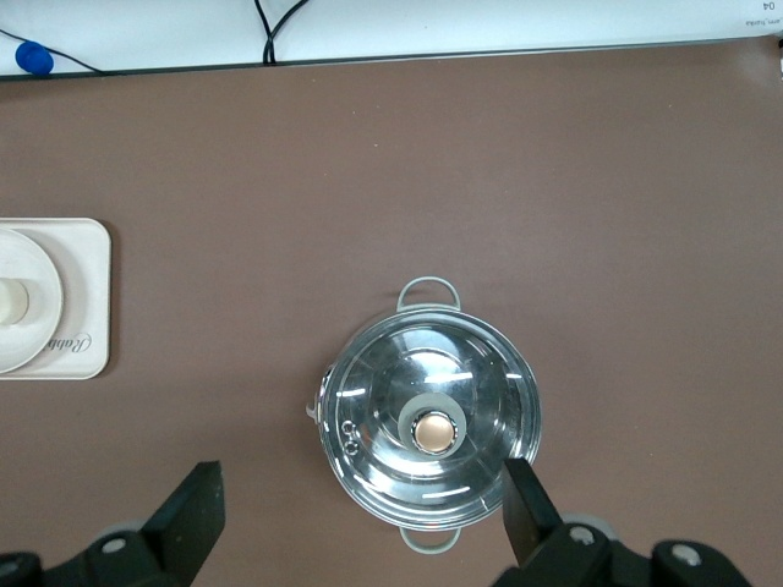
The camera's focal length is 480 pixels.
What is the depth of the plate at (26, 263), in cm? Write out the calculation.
Physical span ≈ 16.4 cm
Edges: (31, 240), (31, 358)
Span in the image = 358 - 240 = 118 px
Depth = focal length * physical span / span in the image = 480 * 16.4 / 118 = 66.7 cm
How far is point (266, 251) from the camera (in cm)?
65.4
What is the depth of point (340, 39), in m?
0.663
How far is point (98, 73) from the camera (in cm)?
66.2
